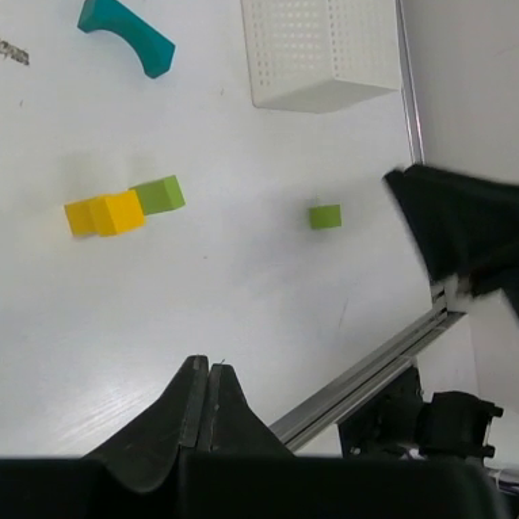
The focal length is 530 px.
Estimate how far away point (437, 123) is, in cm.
81.4
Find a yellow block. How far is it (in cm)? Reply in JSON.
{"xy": [105, 216], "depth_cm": 35.9}
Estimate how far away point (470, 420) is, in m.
0.602
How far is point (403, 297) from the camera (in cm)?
75.9
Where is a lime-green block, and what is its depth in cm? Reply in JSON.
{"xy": [159, 195], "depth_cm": 41.9}
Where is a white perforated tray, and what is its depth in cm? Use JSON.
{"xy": [321, 44], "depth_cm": 47.0}
